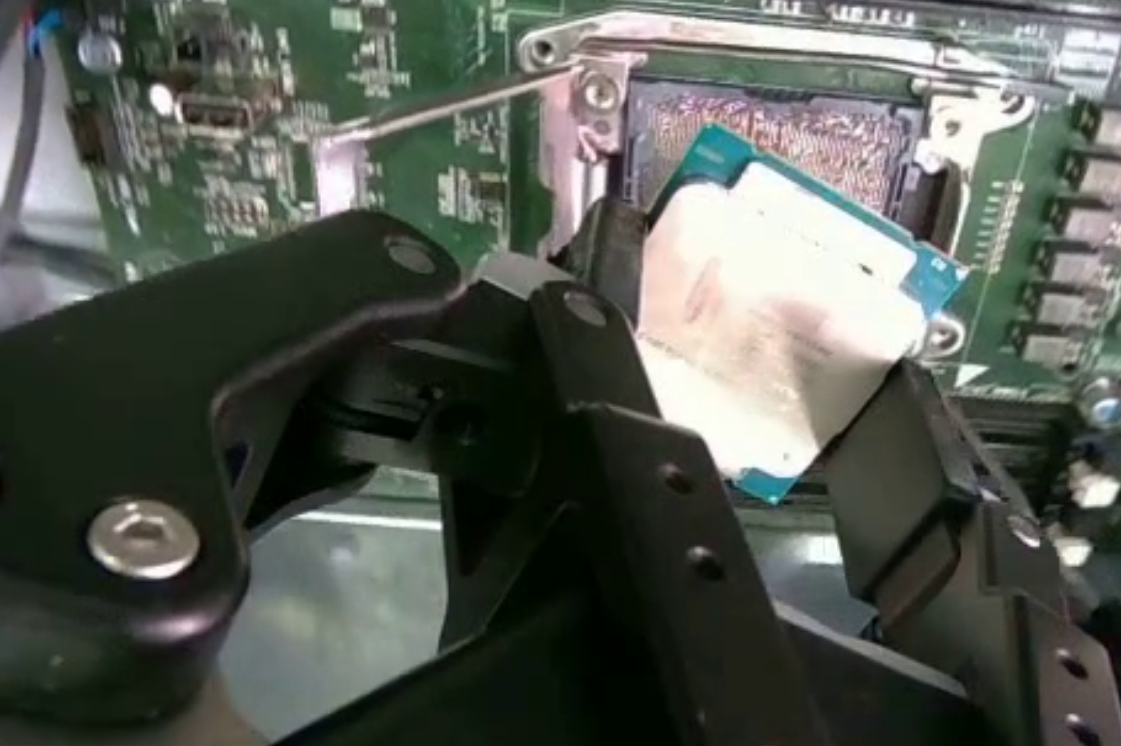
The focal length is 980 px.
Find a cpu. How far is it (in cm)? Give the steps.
Pixel: (787, 308)
Endpoints: (641, 246), (873, 391)
Span in pixels = √((873 - 641)² + (391 - 246)²) = 274 px
Actual span ≈ 4.4 cm
Distance from the camera = focal length × actual span / span in pixels = 980 × 4.4 / 274 = 15.7 cm
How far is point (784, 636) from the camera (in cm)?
7.8
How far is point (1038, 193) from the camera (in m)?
0.208
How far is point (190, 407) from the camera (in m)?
0.076
